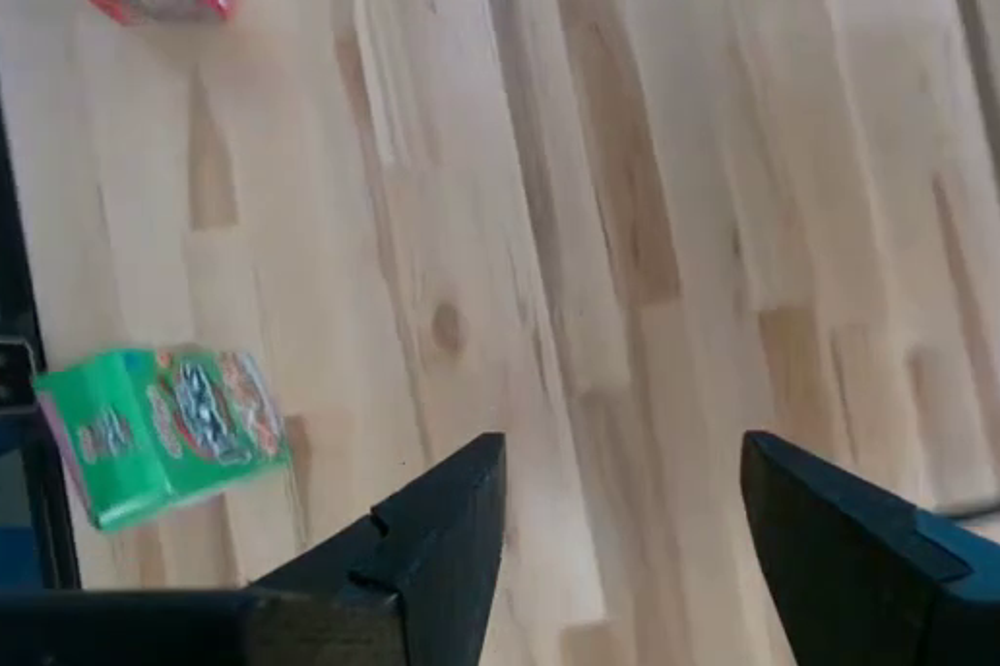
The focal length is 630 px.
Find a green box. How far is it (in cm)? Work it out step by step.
Pixel: (161, 430)
Opposite edges: (138, 349), (195, 500)
Size in pixels = √((195 − 138)² + (500 − 349)²) = 161 px
Physical size ≈ 7.6 cm
Distance from the camera = focal length × physical size / size in pixels = 630 × 7.6 / 161 = 29.7 cm
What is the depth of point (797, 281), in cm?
41.0
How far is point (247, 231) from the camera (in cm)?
40.1
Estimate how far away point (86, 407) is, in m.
0.269
